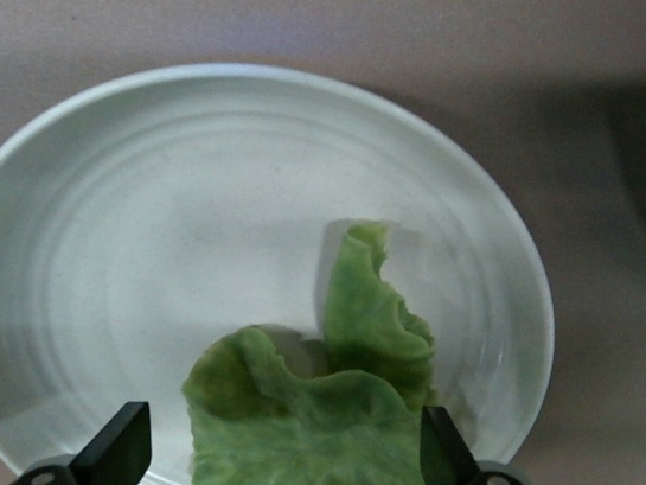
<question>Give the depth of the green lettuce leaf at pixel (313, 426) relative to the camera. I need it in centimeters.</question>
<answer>16.8 cm.</answer>
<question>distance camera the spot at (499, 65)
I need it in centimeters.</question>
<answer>13.3 cm.</answer>
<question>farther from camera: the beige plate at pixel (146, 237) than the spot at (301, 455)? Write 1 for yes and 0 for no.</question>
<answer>0</answer>
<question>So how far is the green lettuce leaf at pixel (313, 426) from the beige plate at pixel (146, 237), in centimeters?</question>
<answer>9.0 cm.</answer>
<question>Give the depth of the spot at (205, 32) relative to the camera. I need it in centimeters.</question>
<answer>12.9 cm.</answer>
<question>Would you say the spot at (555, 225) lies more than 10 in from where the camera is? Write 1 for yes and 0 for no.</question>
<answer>0</answer>
